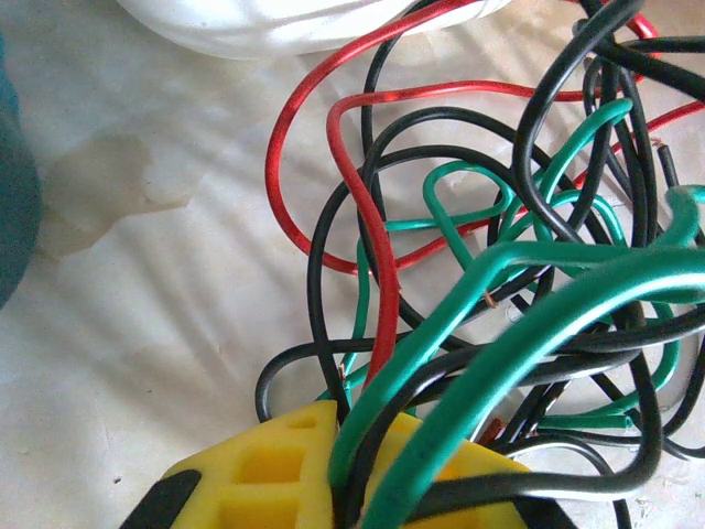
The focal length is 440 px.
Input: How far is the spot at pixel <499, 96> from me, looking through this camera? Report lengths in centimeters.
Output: 14.7
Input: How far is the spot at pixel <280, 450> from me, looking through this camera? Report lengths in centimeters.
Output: 7.2
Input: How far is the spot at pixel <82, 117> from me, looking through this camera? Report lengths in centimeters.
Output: 11.5
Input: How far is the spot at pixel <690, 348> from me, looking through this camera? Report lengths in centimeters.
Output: 14.5
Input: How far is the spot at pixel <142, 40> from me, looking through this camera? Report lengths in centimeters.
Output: 12.3
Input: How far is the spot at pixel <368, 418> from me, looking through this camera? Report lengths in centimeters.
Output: 6.1
